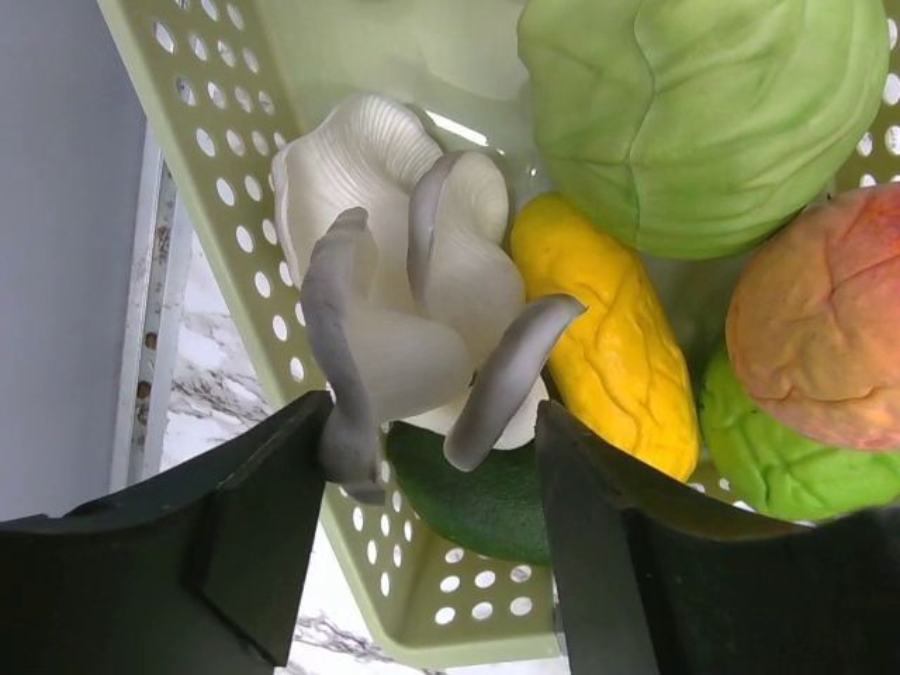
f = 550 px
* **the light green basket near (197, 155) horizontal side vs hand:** Left
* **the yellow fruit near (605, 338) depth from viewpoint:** 186mm
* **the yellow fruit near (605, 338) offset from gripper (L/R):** 57mm to the right
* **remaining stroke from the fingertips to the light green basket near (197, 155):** 62mm
